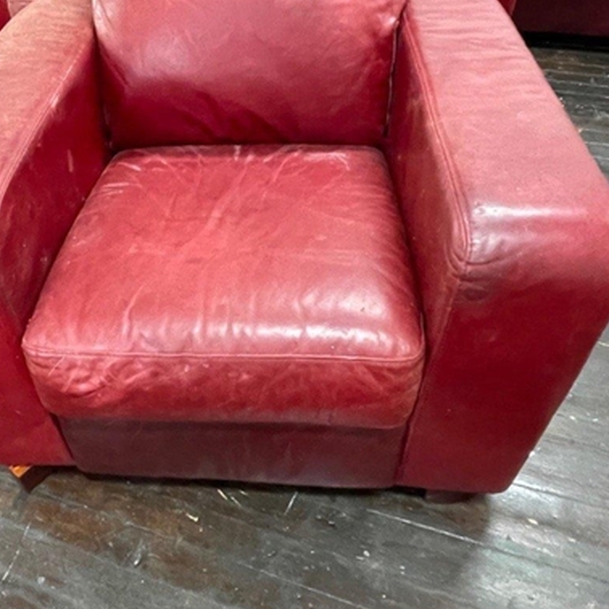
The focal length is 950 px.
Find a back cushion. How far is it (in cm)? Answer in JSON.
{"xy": [250, 7], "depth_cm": 176.8}
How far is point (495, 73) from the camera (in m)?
1.592
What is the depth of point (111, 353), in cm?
151.0
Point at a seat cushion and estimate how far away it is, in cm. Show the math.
Location: (232, 294)
Edges: (36, 310), (410, 277)
Apparent span = √((410 − 36)² + (310 − 277)²) = 375 px
True span ≈ 61.3 cm
Distance from the camera = focal length × true span ÷ apparent span = 950 × 61.3 ÷ 375 = 155.3 cm
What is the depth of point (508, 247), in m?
1.355
